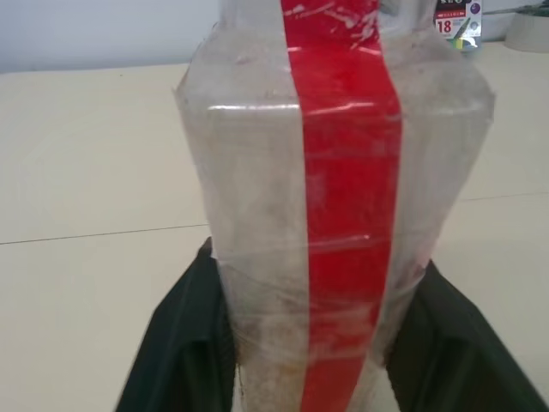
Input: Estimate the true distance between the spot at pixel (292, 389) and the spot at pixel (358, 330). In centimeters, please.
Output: Around 2.1 centimeters.
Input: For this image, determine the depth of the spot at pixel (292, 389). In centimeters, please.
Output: That's 7.1 centimeters.
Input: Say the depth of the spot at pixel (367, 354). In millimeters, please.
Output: Close to 66 millimeters.
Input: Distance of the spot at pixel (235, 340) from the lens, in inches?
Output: The camera is 2.7 inches from the spot at pixel (235, 340).
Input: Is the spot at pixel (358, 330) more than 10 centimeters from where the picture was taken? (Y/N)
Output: N
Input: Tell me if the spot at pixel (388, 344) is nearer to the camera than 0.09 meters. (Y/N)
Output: Y
